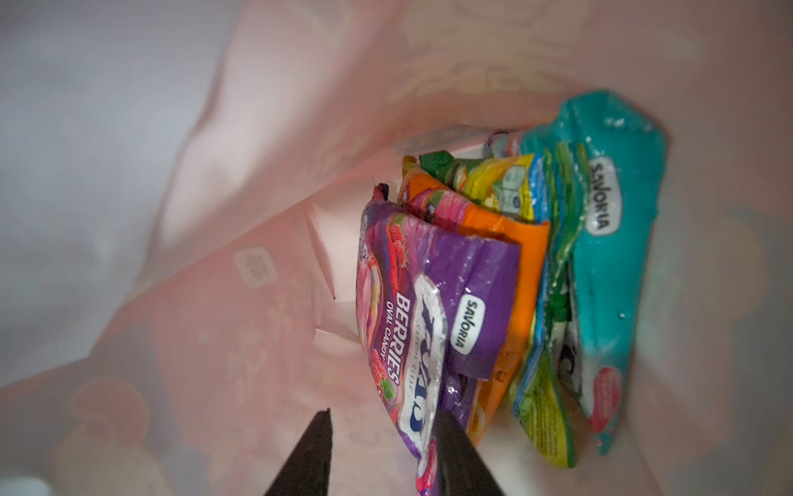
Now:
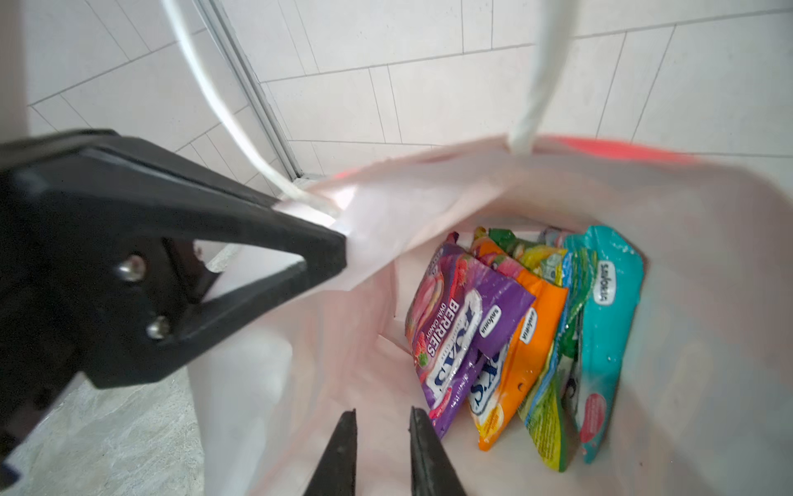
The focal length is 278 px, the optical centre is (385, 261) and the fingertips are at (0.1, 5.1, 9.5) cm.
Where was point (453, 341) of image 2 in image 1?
[417, 360]
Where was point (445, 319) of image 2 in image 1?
[398, 325]
